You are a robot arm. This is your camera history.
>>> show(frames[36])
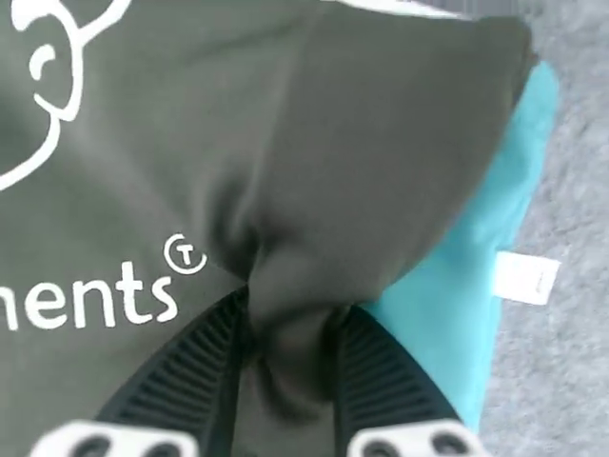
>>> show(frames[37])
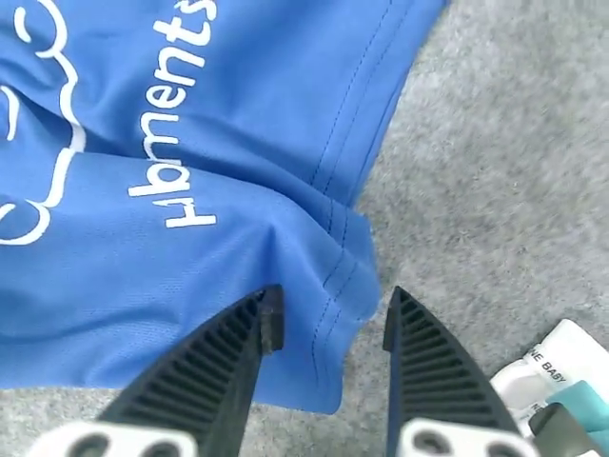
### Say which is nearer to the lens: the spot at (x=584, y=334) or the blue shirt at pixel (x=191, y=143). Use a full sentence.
Depth-wise, of the spot at (x=584, y=334) and the blue shirt at pixel (x=191, y=143), the nearer is the blue shirt at pixel (x=191, y=143).

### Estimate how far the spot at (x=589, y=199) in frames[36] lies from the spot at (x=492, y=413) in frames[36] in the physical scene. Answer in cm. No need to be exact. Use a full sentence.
The spot at (x=492, y=413) in frames[36] and the spot at (x=589, y=199) in frames[36] sit about 11 cm from each other.

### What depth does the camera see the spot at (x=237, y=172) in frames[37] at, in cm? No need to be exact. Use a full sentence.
The spot at (x=237, y=172) in frames[37] sits 16 cm from the camera.

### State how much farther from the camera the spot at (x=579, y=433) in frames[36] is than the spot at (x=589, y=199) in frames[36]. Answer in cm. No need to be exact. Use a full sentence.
From the camera, the spot at (x=579, y=433) in frames[36] is more distant than the spot at (x=589, y=199) in frames[36] by 3 cm.

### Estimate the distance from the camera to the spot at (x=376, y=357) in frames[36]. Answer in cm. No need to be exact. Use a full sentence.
Judging by eye, the spot at (x=376, y=357) in frames[36] is 10 cm from the camera.

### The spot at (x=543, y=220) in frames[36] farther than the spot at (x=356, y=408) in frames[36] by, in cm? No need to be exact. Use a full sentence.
From the viewpoint, the spot at (x=543, y=220) in frames[36] is farther than the spot at (x=356, y=408) in frames[36] by approximately 10 cm.

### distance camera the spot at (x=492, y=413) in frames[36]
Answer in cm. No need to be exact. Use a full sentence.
The scene depth at the spot at (x=492, y=413) in frames[36] is 21 cm.

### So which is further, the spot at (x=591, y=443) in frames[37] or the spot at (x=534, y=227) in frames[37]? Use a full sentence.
Of the spot at (x=591, y=443) in frames[37] and the spot at (x=534, y=227) in frames[37], the more distant from the viewpoint is the spot at (x=534, y=227) in frames[37].

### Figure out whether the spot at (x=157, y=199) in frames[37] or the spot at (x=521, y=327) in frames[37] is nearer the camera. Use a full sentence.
For the spot at (x=521, y=327) in frames[37] versus the spot at (x=157, y=199) in frames[37], closer to the camera is the spot at (x=157, y=199) in frames[37].

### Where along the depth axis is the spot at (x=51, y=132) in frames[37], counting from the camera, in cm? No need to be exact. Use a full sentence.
The depth of the spot at (x=51, y=132) in frames[37] is 16 cm.

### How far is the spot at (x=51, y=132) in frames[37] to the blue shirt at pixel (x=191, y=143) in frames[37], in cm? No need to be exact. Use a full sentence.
The actual distance between the spot at (x=51, y=132) in frames[37] and the blue shirt at pixel (x=191, y=143) in frames[37] is close to 5 cm.

